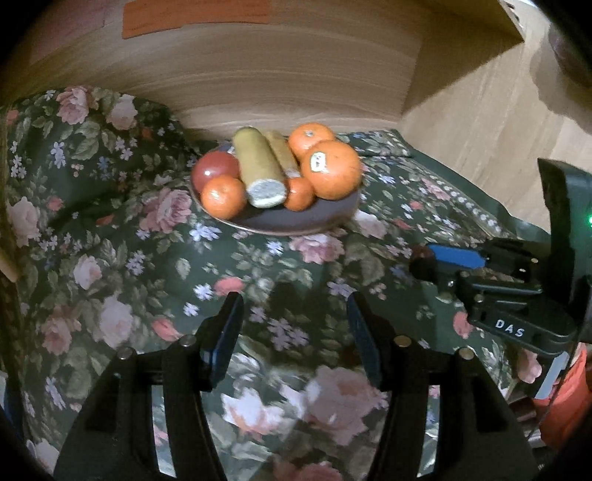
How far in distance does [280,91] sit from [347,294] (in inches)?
12.26

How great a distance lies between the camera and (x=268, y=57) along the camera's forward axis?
253 mm

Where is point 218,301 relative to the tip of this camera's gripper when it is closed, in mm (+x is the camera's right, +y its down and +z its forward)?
(-58, 12, 29)

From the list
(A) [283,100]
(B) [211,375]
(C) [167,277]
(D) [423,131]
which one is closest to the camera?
(B) [211,375]

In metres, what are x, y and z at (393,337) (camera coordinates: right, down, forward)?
(0.037, 0.038, 0.076)

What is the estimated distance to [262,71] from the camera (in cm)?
26.7

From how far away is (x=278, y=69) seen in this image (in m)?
0.27

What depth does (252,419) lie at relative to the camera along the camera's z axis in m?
0.10

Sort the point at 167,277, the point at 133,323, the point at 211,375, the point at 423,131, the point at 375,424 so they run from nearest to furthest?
the point at 211,375 → the point at 375,424 → the point at 133,323 → the point at 167,277 → the point at 423,131

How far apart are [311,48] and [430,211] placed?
30.3 cm

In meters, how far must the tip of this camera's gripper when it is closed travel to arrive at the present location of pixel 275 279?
0.05

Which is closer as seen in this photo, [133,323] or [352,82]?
[133,323]

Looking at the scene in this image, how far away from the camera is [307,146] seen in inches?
10.19

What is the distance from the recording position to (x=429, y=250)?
17.3 cm

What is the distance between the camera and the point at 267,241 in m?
0.21

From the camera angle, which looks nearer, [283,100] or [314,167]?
[314,167]

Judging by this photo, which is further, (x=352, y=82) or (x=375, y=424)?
(x=352, y=82)

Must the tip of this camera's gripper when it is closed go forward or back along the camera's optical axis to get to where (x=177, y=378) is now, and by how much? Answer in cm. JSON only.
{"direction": "back", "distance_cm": 7.7}

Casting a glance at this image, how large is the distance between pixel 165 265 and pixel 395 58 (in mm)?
489

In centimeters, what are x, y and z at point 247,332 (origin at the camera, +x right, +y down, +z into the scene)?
(-3.3, 6.5, 14.6)

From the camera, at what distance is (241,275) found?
179 millimetres

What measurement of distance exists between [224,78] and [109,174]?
203 mm

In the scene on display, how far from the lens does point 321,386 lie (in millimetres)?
124

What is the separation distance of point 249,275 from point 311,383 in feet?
0.32

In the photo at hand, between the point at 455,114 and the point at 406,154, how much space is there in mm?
134

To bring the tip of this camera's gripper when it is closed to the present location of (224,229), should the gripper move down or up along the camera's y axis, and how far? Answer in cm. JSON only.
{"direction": "up", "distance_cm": 4.4}

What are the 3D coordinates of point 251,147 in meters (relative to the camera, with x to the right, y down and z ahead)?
(-0.044, -0.091, 0.209)
